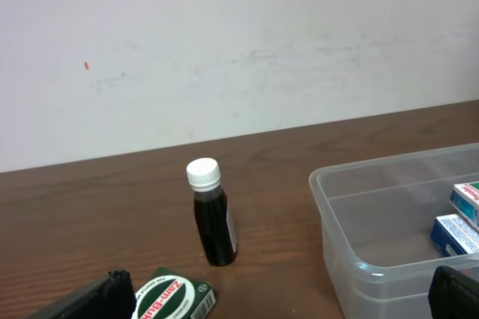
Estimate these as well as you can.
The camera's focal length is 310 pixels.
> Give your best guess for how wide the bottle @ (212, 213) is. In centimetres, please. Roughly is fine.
3
